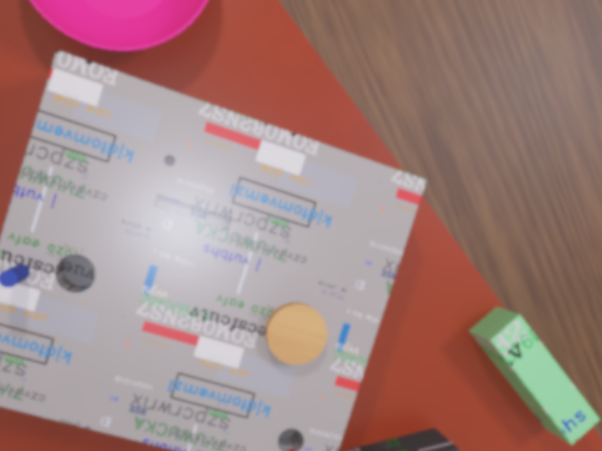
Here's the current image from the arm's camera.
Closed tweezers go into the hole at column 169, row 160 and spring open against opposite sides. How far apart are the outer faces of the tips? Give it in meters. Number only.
0.006
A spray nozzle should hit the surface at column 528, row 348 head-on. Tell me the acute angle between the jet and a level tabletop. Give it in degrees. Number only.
90
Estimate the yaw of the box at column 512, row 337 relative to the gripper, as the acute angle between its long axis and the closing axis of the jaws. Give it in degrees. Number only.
49
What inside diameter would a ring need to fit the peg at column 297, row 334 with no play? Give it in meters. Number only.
0.031
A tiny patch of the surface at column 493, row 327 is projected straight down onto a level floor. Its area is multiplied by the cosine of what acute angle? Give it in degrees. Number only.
89
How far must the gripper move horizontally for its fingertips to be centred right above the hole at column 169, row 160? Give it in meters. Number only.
0.052
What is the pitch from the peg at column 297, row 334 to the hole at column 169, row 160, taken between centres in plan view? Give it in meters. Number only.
0.107
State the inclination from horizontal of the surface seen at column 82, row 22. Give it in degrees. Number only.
46
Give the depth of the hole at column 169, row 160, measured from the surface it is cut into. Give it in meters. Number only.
0.006
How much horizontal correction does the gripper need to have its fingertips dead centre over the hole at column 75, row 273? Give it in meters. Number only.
0.060
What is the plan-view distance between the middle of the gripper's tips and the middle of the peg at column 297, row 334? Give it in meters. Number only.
0.061
